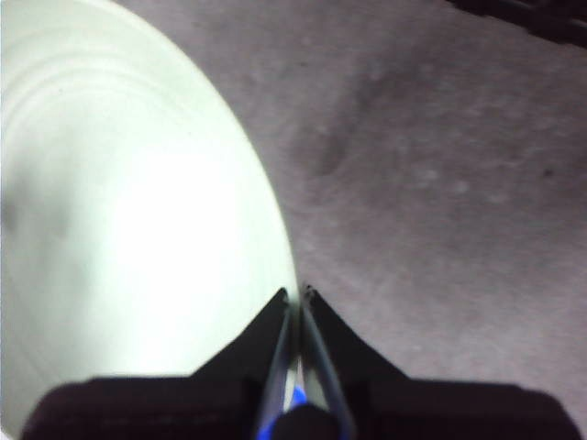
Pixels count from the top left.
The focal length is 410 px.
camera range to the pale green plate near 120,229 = 18.7 cm
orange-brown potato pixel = orange-brown potato not found
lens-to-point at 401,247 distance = 32.5 cm
